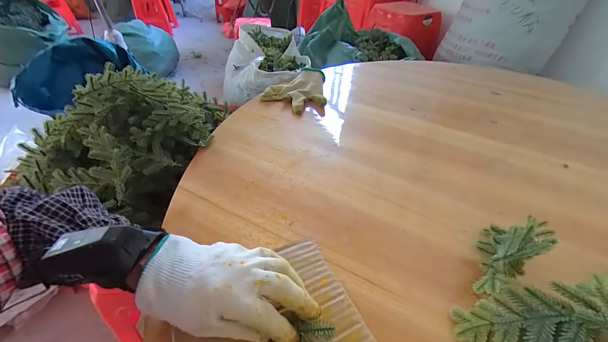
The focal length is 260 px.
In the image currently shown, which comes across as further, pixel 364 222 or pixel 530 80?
pixel 530 80

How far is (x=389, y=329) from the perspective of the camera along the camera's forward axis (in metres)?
0.26

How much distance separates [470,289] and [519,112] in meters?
0.54

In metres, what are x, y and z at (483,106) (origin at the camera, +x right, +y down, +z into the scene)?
(0.453, -0.164, 0.661)

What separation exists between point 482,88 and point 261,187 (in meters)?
0.70

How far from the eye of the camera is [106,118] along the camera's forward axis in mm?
430

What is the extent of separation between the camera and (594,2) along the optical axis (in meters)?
1.01

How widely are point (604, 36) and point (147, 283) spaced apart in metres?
1.71

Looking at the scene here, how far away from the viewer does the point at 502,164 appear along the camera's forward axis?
45.9 centimetres

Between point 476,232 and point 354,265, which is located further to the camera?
point 476,232

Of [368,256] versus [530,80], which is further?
[530,80]

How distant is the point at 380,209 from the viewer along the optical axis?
378mm

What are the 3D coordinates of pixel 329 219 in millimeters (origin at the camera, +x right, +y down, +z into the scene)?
(35, 67, 359)

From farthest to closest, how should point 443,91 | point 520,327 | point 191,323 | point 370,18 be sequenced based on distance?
point 370,18, point 443,91, point 520,327, point 191,323

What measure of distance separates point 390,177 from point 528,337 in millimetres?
246

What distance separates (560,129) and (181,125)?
2.550 ft

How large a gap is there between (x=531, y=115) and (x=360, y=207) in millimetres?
539

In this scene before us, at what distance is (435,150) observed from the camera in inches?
19.05

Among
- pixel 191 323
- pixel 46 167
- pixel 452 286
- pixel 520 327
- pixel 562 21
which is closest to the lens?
pixel 191 323

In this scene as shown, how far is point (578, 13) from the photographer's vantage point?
1039mm

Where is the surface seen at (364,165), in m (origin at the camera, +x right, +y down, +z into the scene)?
(0.103, -0.009, 0.445)

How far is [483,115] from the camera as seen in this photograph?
24.32 inches

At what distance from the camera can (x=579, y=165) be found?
47.4 centimetres
